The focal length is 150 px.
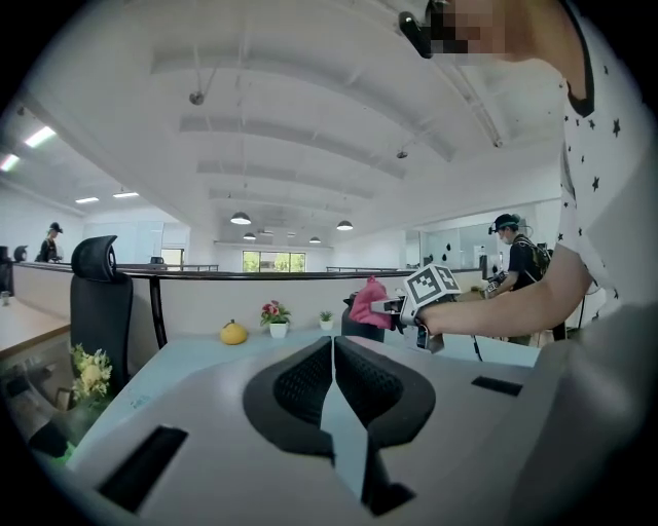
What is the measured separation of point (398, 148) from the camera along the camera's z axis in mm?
2862

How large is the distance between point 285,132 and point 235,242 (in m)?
4.230

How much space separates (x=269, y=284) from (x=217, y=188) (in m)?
5.056

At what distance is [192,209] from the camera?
3490 millimetres

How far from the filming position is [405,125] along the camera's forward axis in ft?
6.665

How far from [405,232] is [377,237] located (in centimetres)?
94.8

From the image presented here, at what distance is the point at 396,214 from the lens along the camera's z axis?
438.4 cm

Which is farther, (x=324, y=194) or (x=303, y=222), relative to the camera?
(x=303, y=222)

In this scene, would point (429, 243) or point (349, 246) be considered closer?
point (429, 243)

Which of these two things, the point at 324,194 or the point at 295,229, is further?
the point at 295,229

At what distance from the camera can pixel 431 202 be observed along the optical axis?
334.9 cm

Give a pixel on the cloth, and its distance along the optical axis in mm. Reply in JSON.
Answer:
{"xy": [368, 304], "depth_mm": 388}

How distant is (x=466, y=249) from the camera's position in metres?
3.824

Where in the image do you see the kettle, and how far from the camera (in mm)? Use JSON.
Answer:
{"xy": [356, 321], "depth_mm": 387}

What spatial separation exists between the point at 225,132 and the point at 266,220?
364.7 centimetres

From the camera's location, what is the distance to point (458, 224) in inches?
155.29

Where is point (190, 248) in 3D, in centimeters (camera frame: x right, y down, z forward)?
(-405.0, -38.1, 363.2)

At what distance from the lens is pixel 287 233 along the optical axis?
5.630 m

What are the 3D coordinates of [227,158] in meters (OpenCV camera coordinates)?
(-2.514, -2.529, 3.010)
